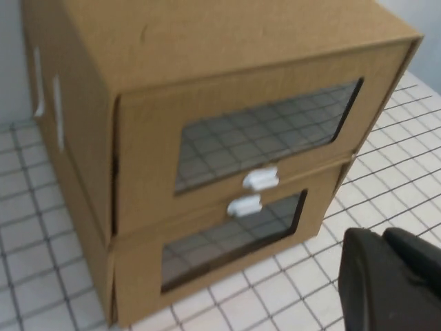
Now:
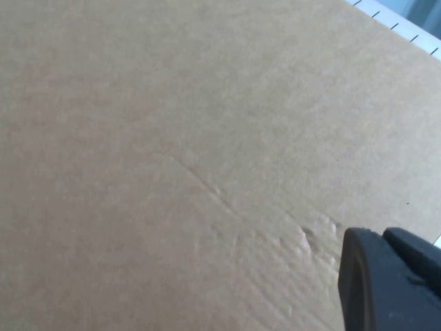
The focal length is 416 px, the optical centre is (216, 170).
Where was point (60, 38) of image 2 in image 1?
out of view
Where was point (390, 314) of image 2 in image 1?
on the gripper
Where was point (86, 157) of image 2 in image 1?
out of view
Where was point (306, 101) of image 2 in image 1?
out of view
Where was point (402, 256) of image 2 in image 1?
on the gripper
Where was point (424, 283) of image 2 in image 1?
on the gripper
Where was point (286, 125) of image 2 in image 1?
out of view
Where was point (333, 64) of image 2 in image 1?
out of view
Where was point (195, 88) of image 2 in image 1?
out of view
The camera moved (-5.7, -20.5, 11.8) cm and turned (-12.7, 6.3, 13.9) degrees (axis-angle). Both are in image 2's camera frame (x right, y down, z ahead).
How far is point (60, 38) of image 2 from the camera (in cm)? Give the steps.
Same point in image 1: out of view, so can't triangulate
Depth ≈ 21.7 cm
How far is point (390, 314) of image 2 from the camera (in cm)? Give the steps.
Same point in image 1: it moves with the camera, so can't triangulate
Depth ≈ 7.2 cm
